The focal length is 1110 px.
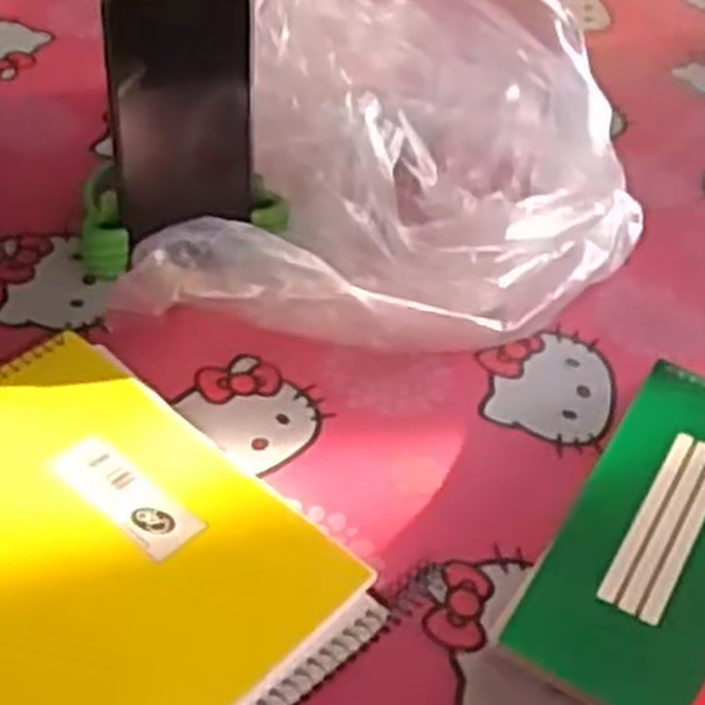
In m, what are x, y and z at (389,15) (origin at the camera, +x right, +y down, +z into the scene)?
(0.026, -0.230, 0.749)

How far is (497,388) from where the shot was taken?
58.5 centimetres

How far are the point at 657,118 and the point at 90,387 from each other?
0.478 m

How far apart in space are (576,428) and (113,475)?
23.7 centimetres

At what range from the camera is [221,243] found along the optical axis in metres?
0.533

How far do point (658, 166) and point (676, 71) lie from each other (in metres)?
0.141

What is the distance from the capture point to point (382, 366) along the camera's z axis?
588 millimetres

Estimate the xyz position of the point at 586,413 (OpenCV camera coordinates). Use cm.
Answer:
(12.1, 3.1, 57.9)

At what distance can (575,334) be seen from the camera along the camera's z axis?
62.1cm

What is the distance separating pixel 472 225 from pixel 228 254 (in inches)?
6.27

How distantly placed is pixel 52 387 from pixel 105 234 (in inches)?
5.00

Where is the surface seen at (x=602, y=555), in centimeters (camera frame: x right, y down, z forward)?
(10.8, 8.8, 49.0)

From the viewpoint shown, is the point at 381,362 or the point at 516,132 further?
the point at 516,132

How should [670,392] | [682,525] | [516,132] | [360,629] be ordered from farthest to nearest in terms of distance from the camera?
[516,132] → [670,392] → [682,525] → [360,629]

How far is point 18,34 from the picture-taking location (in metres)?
0.815

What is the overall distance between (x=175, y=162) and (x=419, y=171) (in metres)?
0.149

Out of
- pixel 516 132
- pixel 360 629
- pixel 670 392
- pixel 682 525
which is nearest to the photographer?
pixel 360 629

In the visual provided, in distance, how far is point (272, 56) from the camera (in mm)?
683

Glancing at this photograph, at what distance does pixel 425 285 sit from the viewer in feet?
1.878

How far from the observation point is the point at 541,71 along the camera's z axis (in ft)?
2.134

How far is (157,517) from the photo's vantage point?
0.465 m

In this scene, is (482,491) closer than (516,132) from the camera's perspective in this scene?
Yes
